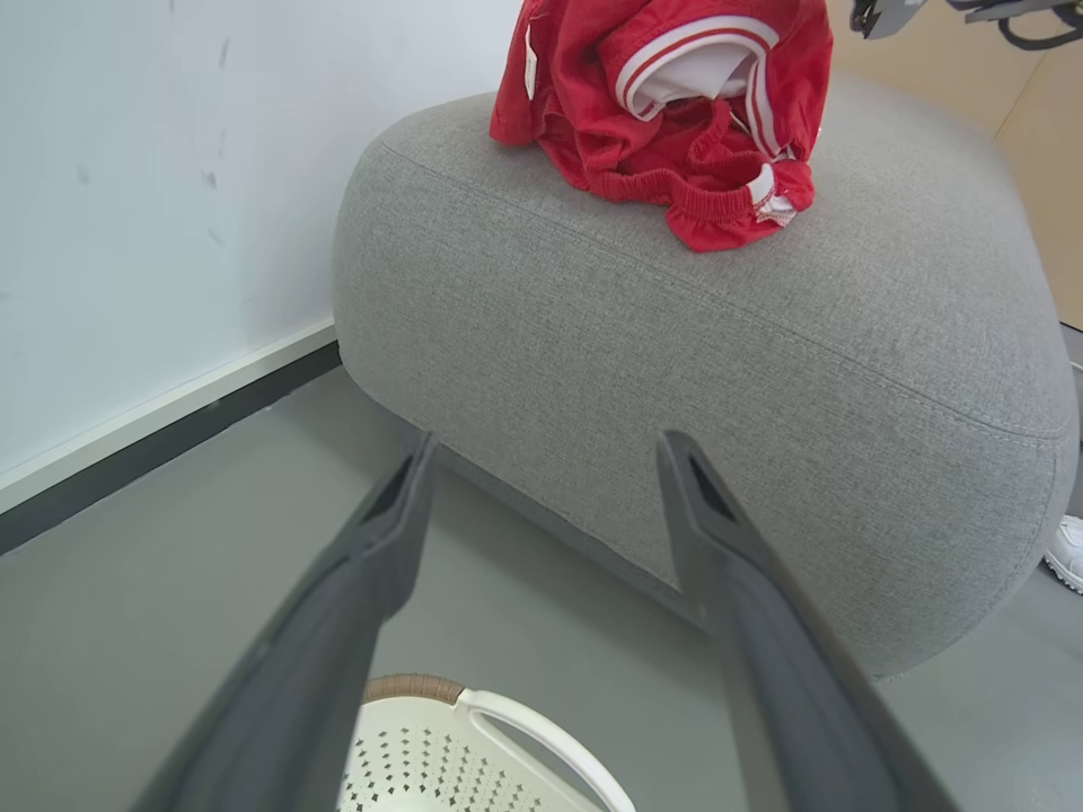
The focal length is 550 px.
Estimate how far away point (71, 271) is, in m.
0.38
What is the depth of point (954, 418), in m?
0.29
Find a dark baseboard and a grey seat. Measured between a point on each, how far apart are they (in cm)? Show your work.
Dark baseboard: at (47, 495), depth ≈ 42.8 cm
Grey seat: at (723, 338), depth ≈ 32.3 cm
Offset across the image ≈ 53.0 cm
Depth offset = 42.8 − 32.3 = 10.5 cm
Straight-line distance = √(offset across the image² + depth offset²) = √(53.0² + 10.5²) = 54.0 cm
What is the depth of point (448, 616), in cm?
47.2
